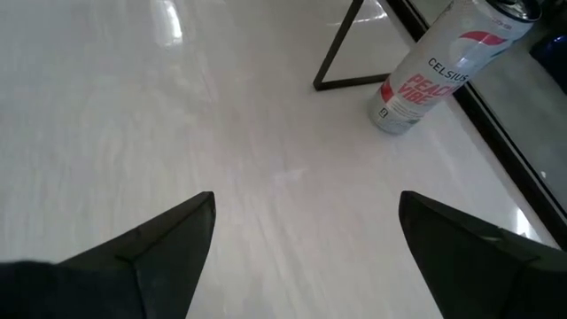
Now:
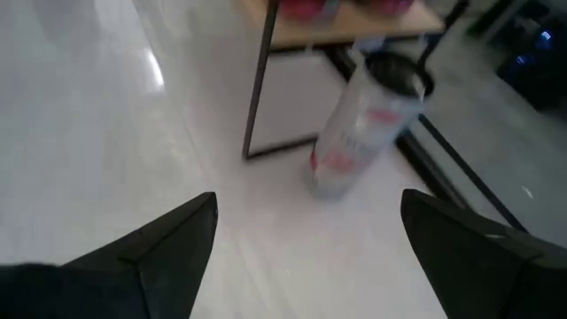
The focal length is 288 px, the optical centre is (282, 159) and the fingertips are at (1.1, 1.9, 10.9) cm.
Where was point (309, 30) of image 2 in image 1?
out of view
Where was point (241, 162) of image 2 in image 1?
[307, 92]
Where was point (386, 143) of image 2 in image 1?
[476, 70]
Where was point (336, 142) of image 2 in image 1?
[420, 68]
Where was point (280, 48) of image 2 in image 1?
out of view
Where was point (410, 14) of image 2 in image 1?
out of view
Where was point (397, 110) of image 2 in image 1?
[504, 30]
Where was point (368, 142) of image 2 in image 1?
[460, 66]
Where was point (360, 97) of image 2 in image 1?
[462, 18]
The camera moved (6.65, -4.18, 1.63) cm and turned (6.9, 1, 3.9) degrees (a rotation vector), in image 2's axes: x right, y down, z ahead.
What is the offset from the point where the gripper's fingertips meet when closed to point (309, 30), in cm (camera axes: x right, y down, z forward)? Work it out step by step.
In image 1: out of view, so can't triangulate
Depth by eye ≈ 22.0 cm
Right of the camera = (x − centre x) × depth ÷ focal length = (309 − 282) × 22.0 ÷ 288 = 2.1 cm
Down from the camera = (y − centre y) × depth ÷ focal length = (30 − 159) × 22.0 ÷ 288 = -9.9 cm
Offset = (right, down, depth) − fingertips = (2.1, -9.9, 22.0) − (1.1, 1.9, 10.9) = (1.0, -11.8, 11.1) cm
Between the fingers? no
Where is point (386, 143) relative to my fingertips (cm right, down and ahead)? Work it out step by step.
In image 1: (476, 70)
Lens distortion: small
Corrected for the turn = (476, 70) rotated by (-6.9, -1, -3.9) degrees = (458, 95)
Parallax in x = 458 − 386 = 72 px
Pixels from centre = 458 − 282 = 176 px
Depth = (focal length × move right − pixels from centre × move ahead) ÷ parallax = (288 × 6.65 − 176 × 1.63) ÷ 72 = (1915.2 − 286.88) ÷ 72 = 1628.32 ÷ 72 = 22.6 cm
Right of the camera = (x − centre x) × depth ÷ focal length = (386 − 282) × 22.6 ÷ 288 = 8.2 cm
Down from the camera = (y − centre y) × depth ÷ focal length = (143 − 159) × 22.6 ÷ 288 = -1.3 cm
Offset = (right, down, depth) − fingertips = (8.2, -1.3, 22.6) − (1.1, 1.9, 10.9) = (7.1, -3.2, 11.7) cm
Between the fingers? no
